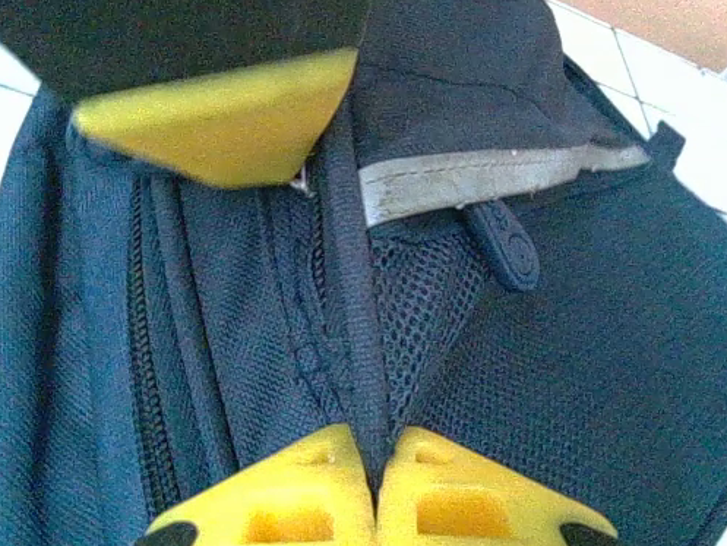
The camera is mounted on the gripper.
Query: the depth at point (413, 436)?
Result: 8.6 centimeters
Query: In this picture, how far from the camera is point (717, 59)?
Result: 61.3 centimeters
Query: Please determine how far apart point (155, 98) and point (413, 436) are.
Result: 5.8 centimeters
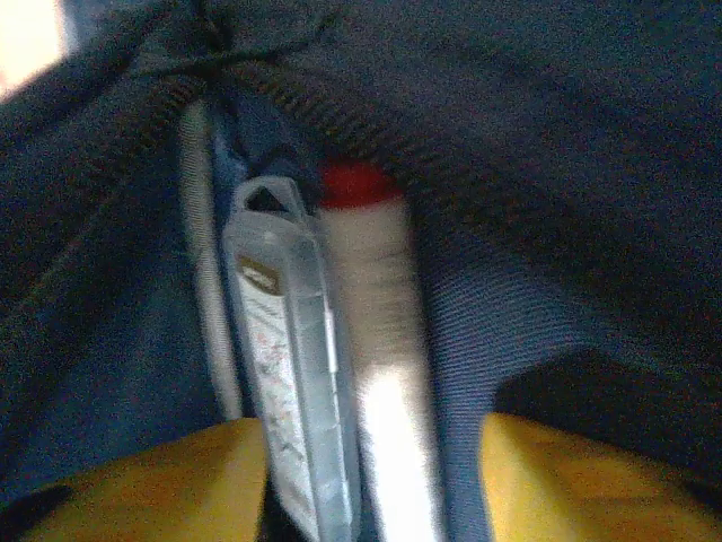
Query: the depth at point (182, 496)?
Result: 6.2 centimeters
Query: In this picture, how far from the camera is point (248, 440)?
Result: 8.1 centimeters
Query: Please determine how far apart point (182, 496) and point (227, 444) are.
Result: 1.5 centimeters
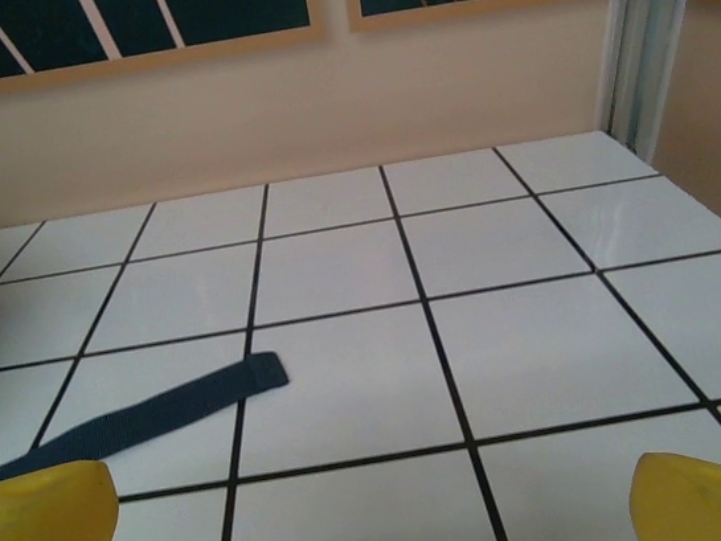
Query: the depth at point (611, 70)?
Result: 47.5 centimeters
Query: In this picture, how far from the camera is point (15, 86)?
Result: 43.5 centimeters
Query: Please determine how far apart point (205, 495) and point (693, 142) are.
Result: 43.6 centimeters
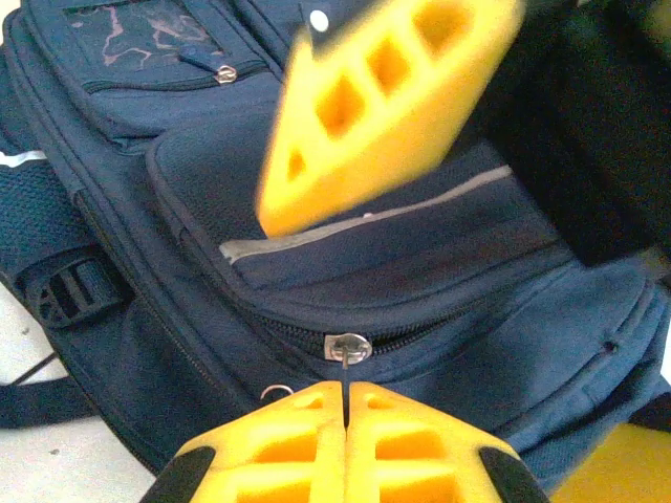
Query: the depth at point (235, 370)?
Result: 14.6 centimeters
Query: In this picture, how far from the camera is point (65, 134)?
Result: 20.8 centimeters
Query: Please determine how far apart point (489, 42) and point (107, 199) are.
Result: 17.3 centimeters
